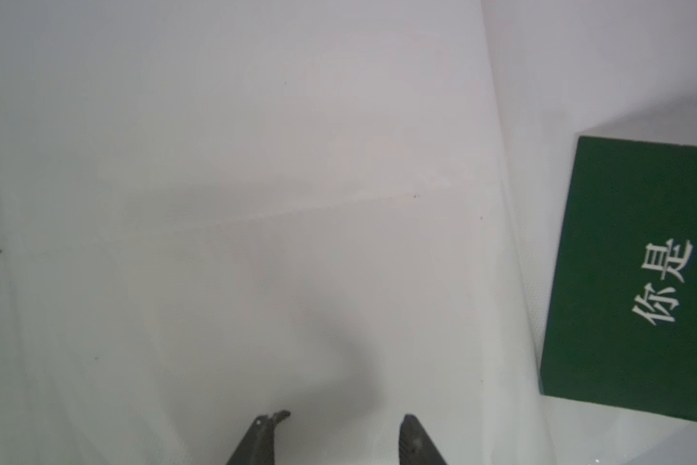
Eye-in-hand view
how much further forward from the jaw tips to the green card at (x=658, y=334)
about 1.5 in

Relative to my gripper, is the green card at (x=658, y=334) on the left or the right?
right

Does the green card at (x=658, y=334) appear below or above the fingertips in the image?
above

